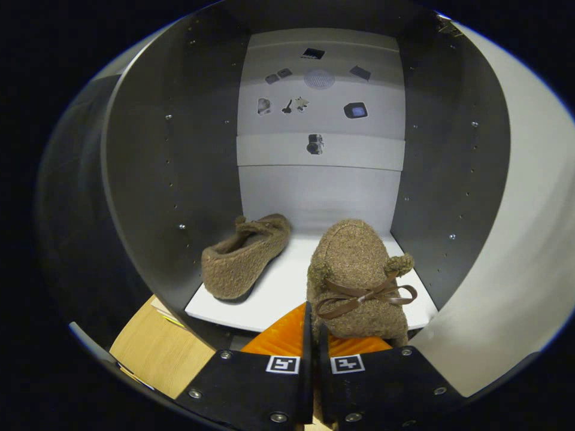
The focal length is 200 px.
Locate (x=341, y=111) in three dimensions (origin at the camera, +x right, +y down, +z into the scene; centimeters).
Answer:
(9.7, -23.6, 32.2)

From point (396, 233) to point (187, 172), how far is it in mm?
398

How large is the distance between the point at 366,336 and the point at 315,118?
0.39 meters

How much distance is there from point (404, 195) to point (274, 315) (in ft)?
1.08

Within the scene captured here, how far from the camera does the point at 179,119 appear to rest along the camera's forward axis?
19.6 centimetres

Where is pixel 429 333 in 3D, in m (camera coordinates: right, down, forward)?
(0.164, 0.163, 0.146)

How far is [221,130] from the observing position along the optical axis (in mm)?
308

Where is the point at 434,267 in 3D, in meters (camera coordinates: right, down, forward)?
(0.200, 0.082, 0.206)

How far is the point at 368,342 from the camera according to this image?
0.07m

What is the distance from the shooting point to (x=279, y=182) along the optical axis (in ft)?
1.31

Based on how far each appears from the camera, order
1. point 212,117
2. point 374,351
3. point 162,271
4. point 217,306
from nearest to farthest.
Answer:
point 374,351, point 162,271, point 217,306, point 212,117

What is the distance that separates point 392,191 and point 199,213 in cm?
36.3

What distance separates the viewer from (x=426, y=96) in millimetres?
197

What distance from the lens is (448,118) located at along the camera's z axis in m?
0.16

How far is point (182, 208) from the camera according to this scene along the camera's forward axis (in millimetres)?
235

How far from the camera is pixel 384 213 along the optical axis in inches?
15.18

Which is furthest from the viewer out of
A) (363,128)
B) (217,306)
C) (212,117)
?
(363,128)

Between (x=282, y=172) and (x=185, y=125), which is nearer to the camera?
(x=185, y=125)

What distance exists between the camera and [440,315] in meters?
0.14

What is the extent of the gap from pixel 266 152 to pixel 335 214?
0.20 metres

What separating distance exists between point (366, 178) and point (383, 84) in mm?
247

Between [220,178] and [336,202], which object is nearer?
[220,178]

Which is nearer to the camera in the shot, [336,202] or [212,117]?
[212,117]
